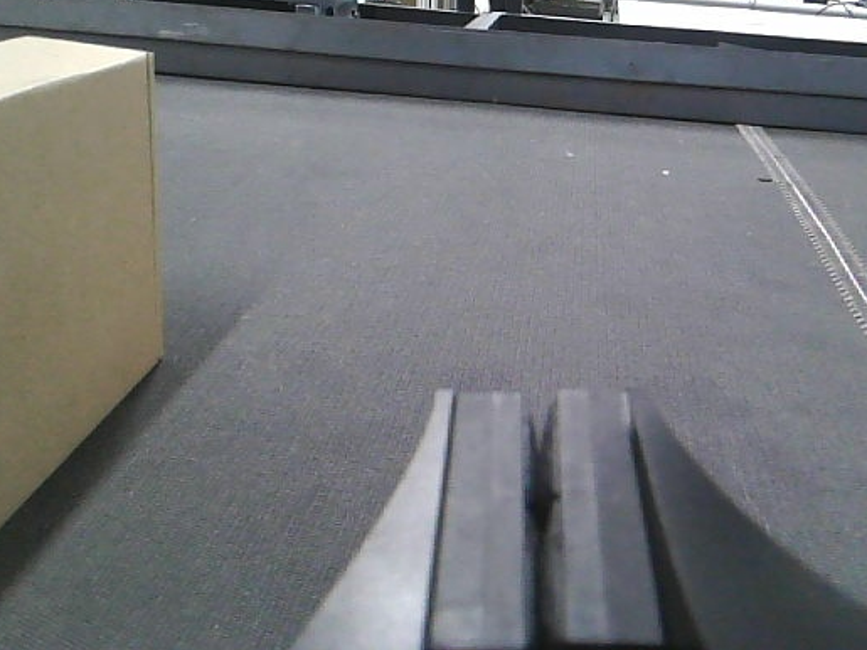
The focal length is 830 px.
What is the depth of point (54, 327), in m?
0.319
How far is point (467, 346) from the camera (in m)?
0.449
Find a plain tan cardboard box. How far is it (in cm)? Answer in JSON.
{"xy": [76, 260], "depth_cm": 32.9}
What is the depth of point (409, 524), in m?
0.087
